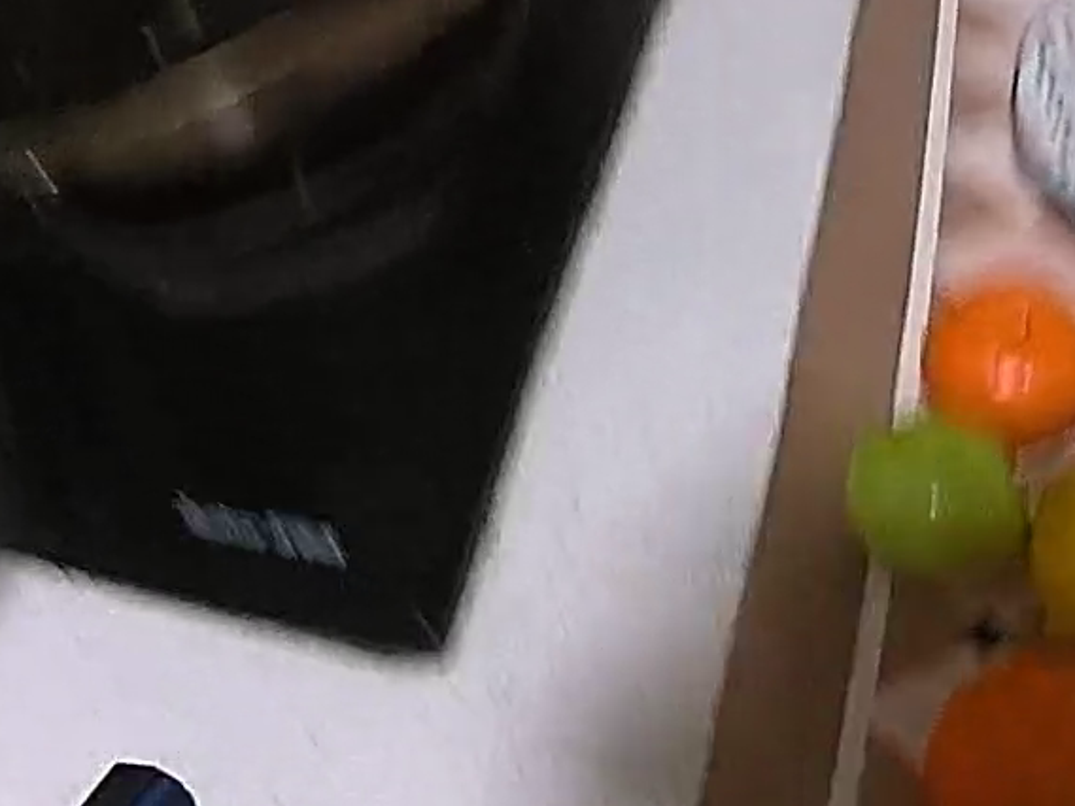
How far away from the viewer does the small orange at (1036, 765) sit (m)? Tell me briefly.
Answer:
Maybe 0.300 m.
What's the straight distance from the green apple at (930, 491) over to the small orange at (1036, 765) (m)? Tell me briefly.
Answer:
Looks like 0.088 m.
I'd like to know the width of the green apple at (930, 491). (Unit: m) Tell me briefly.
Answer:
I'd put it at 0.053 m.
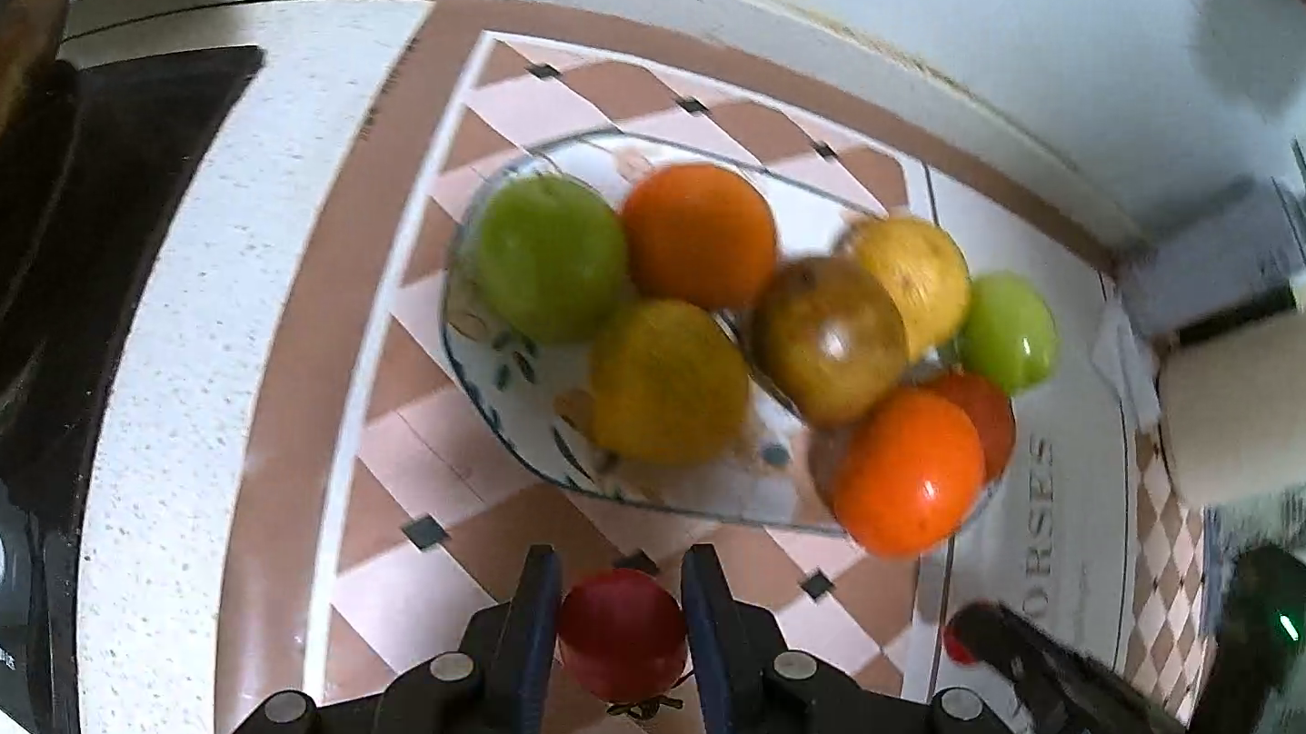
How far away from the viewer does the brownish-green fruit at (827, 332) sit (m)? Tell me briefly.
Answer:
Maybe 0.181 m.
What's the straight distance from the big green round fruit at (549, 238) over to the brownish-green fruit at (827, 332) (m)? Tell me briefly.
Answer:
Looks like 0.099 m.
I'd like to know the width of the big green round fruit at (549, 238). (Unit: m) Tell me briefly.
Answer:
I'd put it at 0.052 m.
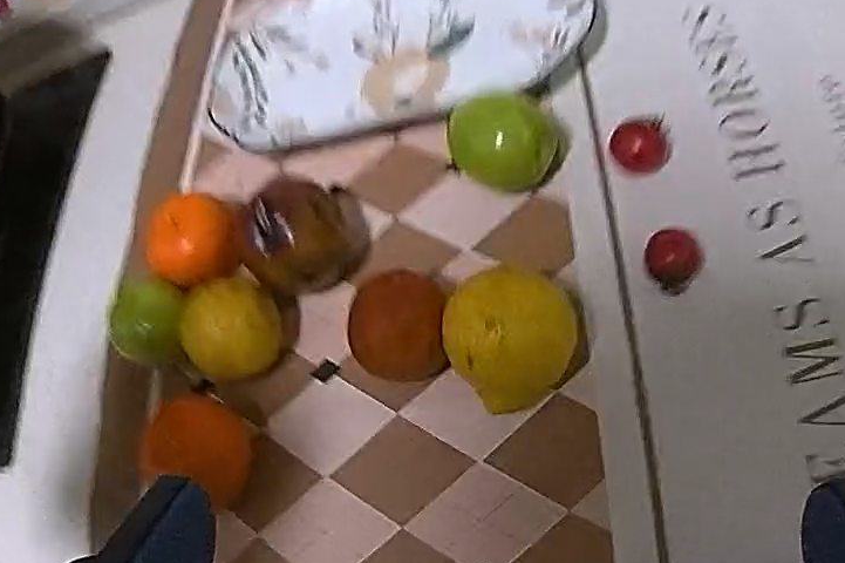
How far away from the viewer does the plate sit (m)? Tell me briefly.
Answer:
Maybe 0.492 m.
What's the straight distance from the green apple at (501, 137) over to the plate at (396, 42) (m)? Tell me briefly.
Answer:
Looks like 0.161 m.
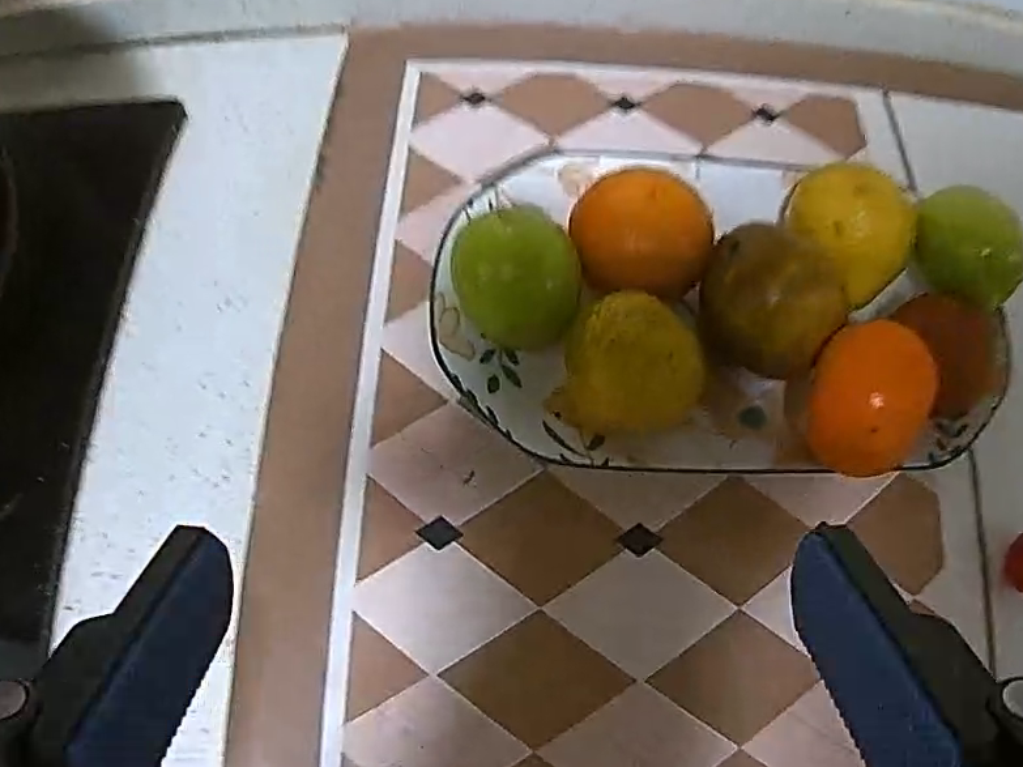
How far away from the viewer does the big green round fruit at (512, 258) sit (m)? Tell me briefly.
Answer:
Maybe 0.321 m.
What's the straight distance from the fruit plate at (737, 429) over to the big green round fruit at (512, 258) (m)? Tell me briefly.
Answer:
Looks like 0.123 m.
